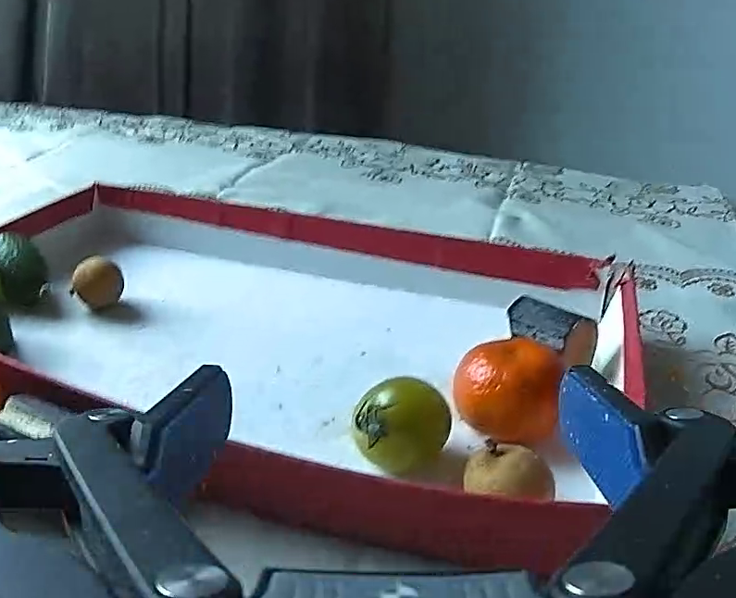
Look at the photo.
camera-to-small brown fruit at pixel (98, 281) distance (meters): 0.318
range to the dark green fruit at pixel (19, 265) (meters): 0.313
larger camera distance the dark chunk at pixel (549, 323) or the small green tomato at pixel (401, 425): dark chunk
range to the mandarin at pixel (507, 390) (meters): 0.243
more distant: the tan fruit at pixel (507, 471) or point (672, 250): point (672, 250)
